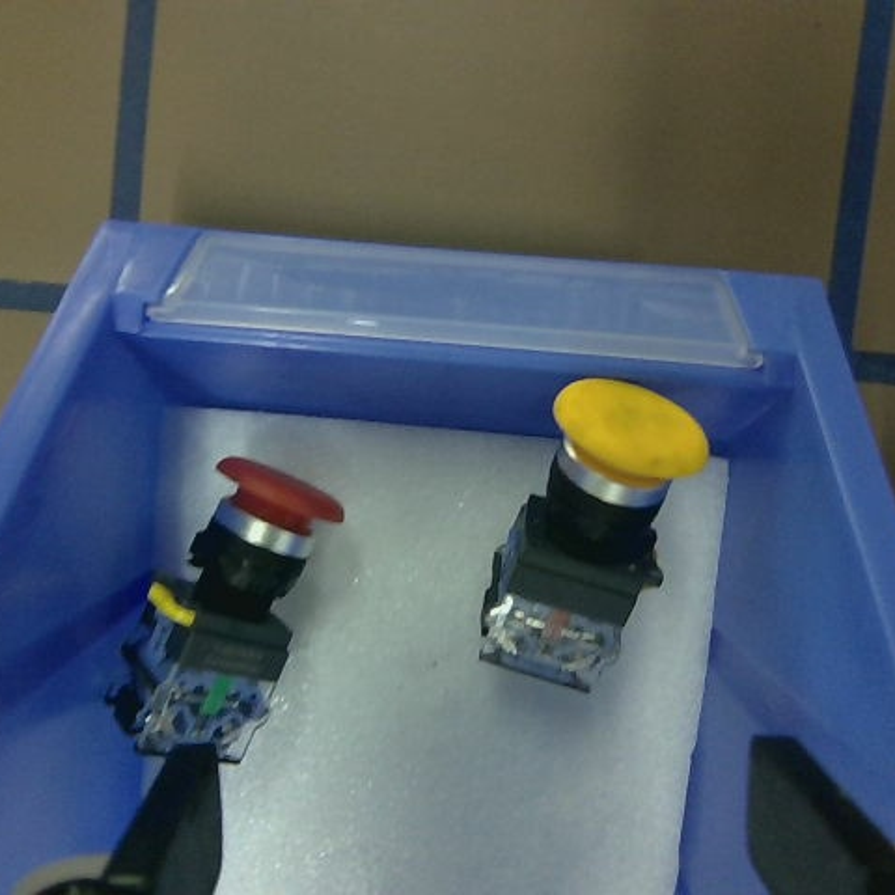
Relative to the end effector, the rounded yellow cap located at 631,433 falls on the right.
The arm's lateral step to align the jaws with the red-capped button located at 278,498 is 5 cm left.
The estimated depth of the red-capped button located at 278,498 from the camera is 23 cm.
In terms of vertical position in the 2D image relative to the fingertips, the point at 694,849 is further down.
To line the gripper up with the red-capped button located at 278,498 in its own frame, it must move 4 cm up.
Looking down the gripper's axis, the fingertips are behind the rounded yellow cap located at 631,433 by 5 cm.
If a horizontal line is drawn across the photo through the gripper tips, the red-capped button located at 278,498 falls above it.
